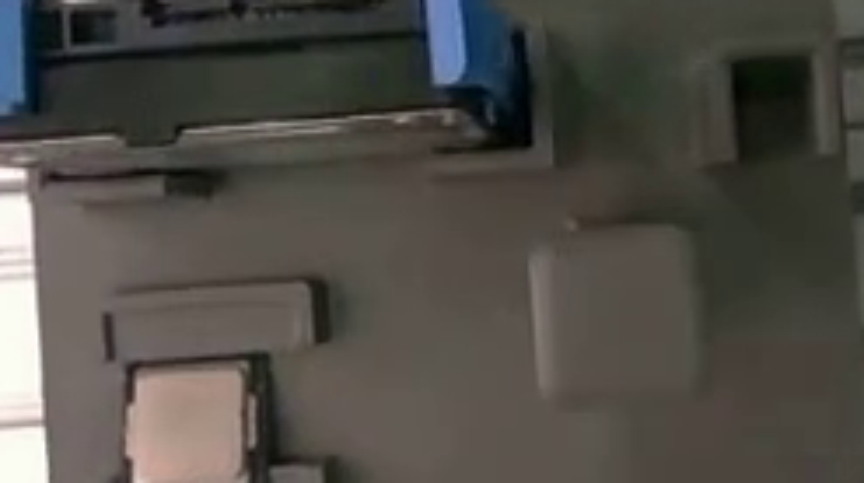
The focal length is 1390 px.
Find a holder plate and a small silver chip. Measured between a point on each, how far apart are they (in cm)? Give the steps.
Holder plate: at (645, 330), depth ~ 23.3 cm
Small silver chip: at (190, 428), depth ~ 35.6 cm
Difference across the image ~ 12.1 cm
Depth difference = 35.6 - 23.3 = 12.3 cm
Straight-line distance = sqrt(difference across the image**2 + depth difference**2) = sqrt(12.1**2 + 12.3**2) = 17.3 cm
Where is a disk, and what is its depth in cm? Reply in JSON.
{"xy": [155, 57], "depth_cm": 22.3}
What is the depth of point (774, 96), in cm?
35.0
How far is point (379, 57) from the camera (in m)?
0.223
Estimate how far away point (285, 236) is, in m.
0.367
